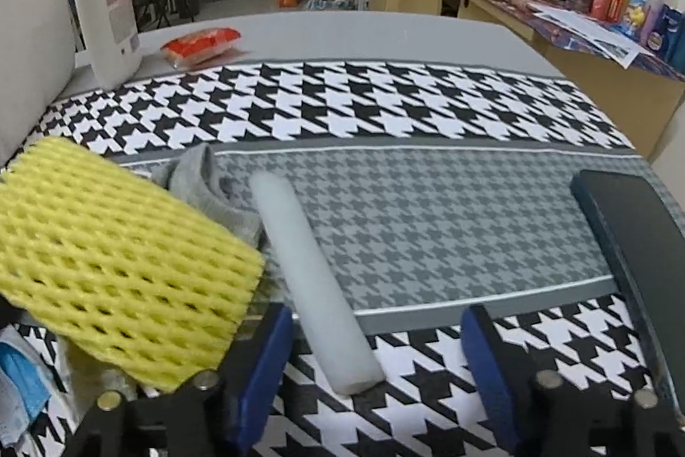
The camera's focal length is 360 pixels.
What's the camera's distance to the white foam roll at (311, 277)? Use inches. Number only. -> 5.2
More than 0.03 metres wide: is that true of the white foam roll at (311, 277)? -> no
